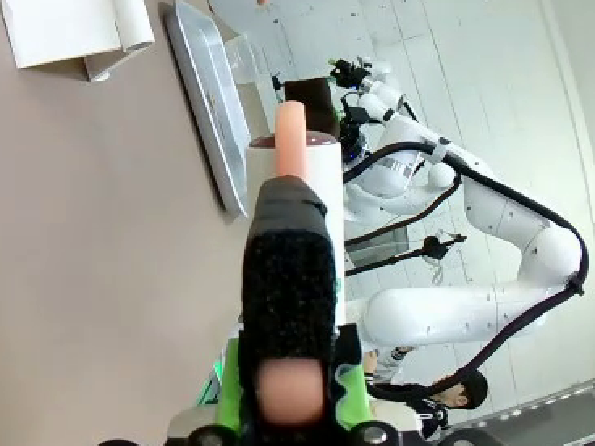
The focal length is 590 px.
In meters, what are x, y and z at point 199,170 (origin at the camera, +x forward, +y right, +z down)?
(0.847, -0.143, -0.077)

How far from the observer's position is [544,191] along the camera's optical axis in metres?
4.134

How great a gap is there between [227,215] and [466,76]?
3544mm

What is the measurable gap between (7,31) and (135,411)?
1.080 feet

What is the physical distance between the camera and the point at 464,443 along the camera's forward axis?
96 mm

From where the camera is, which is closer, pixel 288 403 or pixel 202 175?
pixel 288 403

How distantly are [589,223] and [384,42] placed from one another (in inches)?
82.64

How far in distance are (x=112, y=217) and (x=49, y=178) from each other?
0.099 metres

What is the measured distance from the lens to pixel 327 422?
4.31 inches

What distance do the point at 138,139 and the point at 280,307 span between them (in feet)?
1.854

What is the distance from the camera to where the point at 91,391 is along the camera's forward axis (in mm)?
412

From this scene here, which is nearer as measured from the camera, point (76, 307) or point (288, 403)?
point (288, 403)

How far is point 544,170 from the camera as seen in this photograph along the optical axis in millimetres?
4121

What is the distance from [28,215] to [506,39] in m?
4.251

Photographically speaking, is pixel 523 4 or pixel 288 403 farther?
pixel 523 4

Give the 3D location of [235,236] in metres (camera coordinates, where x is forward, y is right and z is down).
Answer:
(0.956, -0.101, 0.023)

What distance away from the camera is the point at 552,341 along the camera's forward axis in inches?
169.00

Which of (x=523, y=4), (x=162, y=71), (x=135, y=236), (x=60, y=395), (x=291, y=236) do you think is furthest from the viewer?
(x=523, y=4)

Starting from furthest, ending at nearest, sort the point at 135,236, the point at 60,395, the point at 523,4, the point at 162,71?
the point at 523,4
the point at 162,71
the point at 135,236
the point at 60,395

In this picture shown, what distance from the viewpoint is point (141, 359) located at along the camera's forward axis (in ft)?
1.657

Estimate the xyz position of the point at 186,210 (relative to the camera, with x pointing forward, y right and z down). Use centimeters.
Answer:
(74.3, -14.2, -1.5)

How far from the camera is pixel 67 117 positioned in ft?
1.577

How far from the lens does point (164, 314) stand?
1.906 feet
